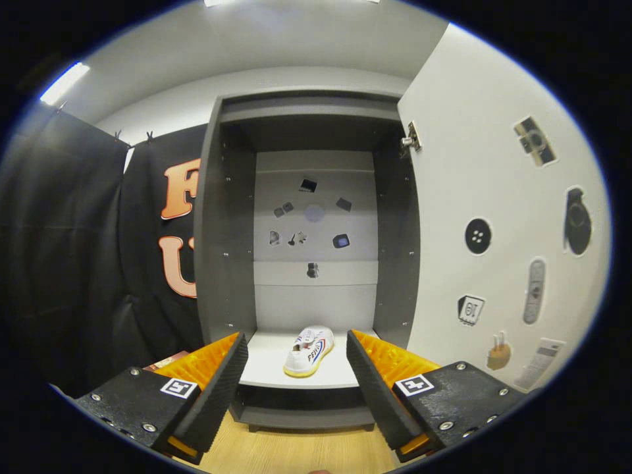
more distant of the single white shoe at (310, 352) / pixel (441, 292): single white shoe at (310, 352)
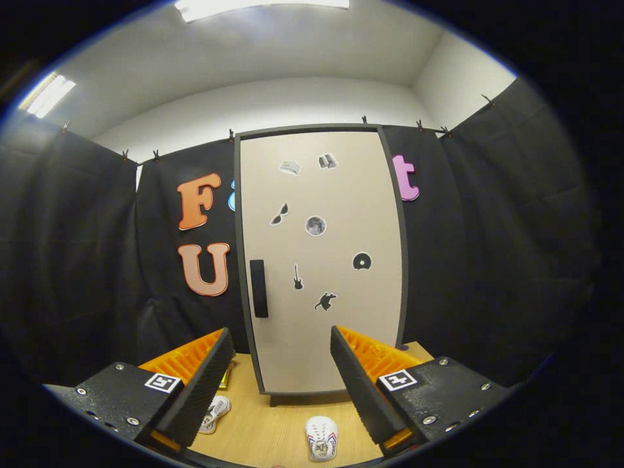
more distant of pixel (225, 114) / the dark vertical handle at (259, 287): pixel (225, 114)
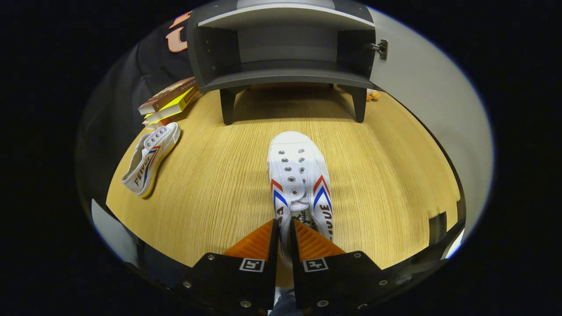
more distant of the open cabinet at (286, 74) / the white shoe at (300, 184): open cabinet
